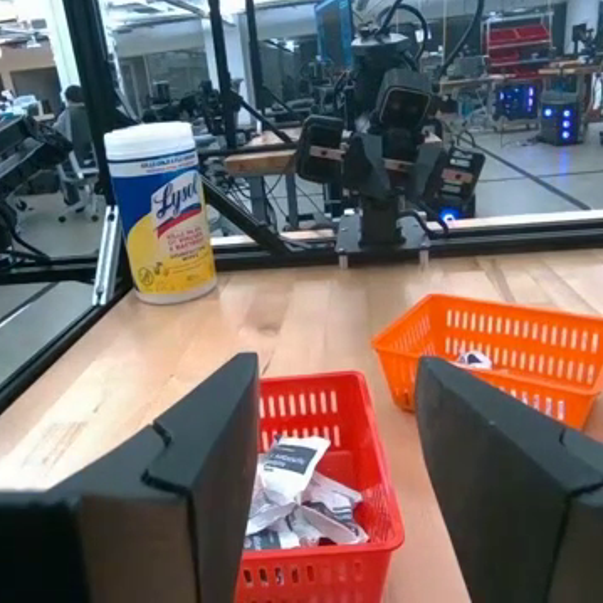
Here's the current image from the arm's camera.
Find the depth of the red basket at (x=314, y=403).
Answer:
~0.376 m
